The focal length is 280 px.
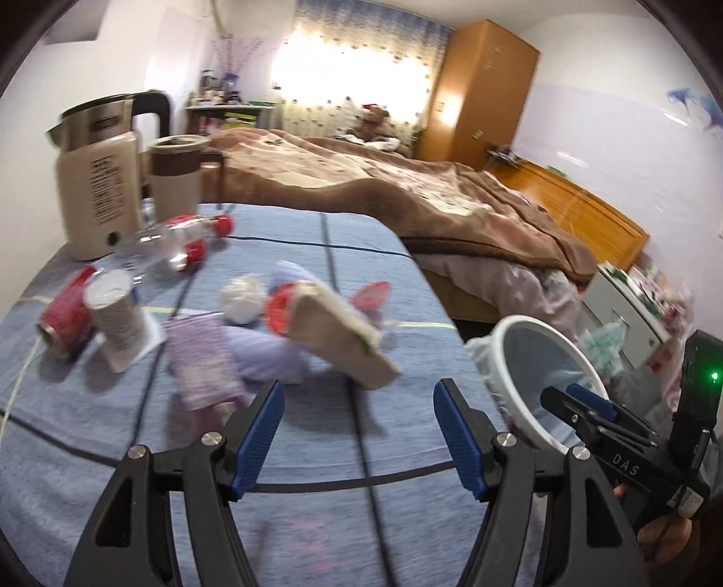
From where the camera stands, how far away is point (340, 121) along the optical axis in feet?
7.322

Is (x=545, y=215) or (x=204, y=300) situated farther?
(x=545, y=215)

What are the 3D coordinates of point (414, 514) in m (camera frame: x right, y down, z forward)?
(0.038, 0.135, 0.145)

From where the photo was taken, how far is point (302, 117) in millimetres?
2144

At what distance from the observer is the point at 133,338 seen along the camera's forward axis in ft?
0.562

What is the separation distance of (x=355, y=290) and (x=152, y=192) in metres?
0.317

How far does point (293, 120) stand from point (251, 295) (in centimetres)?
267.6

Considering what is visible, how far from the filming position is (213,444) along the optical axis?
0.068 metres

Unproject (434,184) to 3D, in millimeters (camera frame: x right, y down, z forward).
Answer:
(417, -687, 1370)

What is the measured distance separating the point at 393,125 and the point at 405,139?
0.632 feet

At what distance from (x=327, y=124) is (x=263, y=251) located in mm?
2556

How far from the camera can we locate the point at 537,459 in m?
0.065

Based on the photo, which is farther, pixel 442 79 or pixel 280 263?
pixel 442 79

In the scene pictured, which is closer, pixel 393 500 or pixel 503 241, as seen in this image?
pixel 393 500

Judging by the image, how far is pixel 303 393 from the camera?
202mm

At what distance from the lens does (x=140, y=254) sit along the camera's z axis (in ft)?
0.687

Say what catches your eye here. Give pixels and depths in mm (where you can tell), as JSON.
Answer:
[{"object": "purple packet", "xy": [204, 361], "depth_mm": 130}, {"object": "clear bottle", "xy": [176, 244]}, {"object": "blue tablecloth", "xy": [316, 452], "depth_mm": 169}, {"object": "white crumpled tissue", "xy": [242, 300], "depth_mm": 220}, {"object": "mug", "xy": [176, 176], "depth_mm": 275}, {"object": "white cabinet", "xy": [633, 307]}]

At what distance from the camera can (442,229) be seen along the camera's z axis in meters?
0.666
